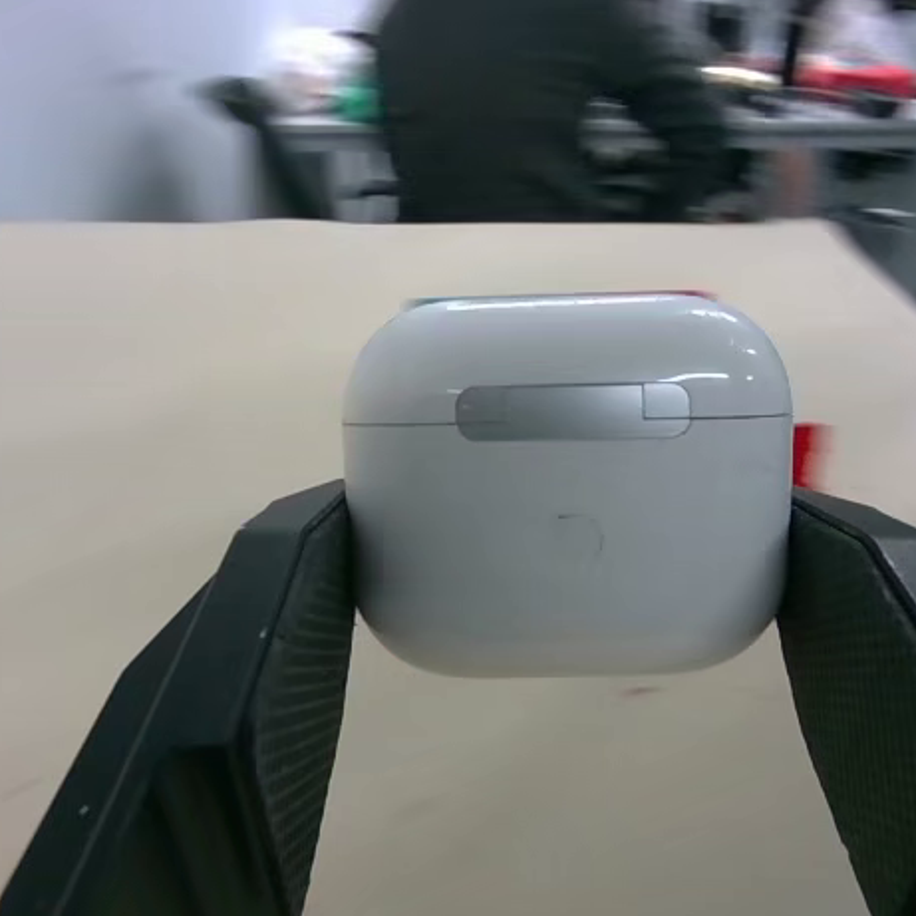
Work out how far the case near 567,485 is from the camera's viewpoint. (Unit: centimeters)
8.7 cm
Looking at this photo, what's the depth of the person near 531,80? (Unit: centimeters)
100.1 cm
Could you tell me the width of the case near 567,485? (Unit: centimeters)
5.1 cm
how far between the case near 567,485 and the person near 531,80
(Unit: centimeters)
103.5 cm
